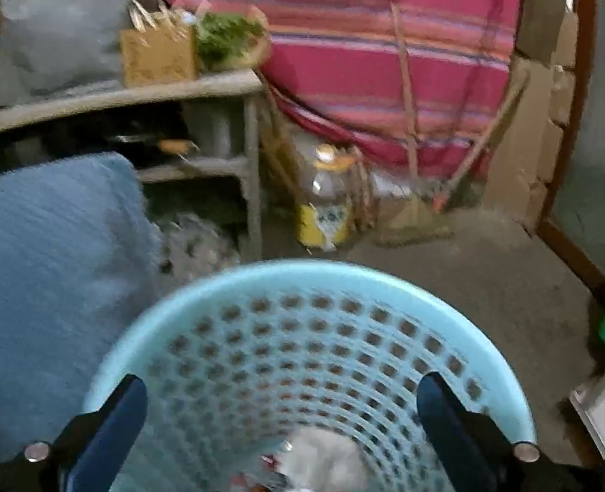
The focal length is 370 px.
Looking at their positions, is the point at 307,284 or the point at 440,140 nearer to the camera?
the point at 307,284

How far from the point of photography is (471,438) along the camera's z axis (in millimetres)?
75

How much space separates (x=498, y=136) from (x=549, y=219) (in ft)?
1.32

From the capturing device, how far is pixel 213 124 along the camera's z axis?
786 millimetres

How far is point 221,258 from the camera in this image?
3.403 ft

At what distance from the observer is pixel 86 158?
455mm

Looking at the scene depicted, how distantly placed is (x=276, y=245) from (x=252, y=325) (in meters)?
0.87

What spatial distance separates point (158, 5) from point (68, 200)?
0.69 m

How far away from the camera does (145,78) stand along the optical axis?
2.212 feet

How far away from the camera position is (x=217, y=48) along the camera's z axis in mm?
782

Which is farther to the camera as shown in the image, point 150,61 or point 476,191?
point 476,191

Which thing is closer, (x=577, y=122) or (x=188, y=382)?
(x=188, y=382)

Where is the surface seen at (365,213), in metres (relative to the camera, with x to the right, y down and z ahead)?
(0.217, -0.113, 1.267)

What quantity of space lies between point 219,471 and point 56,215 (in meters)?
0.31

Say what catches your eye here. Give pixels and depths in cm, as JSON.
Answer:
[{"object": "pale blue basket", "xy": [399, 298], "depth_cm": 26.6}]

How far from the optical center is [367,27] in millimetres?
1068

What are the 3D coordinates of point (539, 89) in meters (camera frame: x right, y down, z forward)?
(0.966, -0.646, 1.177)

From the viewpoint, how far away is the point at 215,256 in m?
1.03
